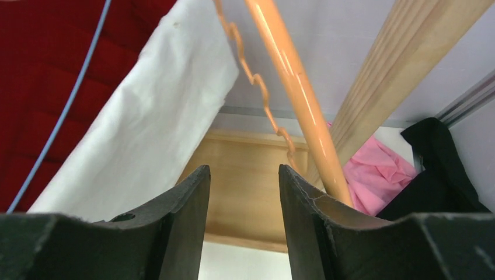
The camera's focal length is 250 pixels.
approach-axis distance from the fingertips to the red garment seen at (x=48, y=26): 0.15 m
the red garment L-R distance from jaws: 0.18 m left
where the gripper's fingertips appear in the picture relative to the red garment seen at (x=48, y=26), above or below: below
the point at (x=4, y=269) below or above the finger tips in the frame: below
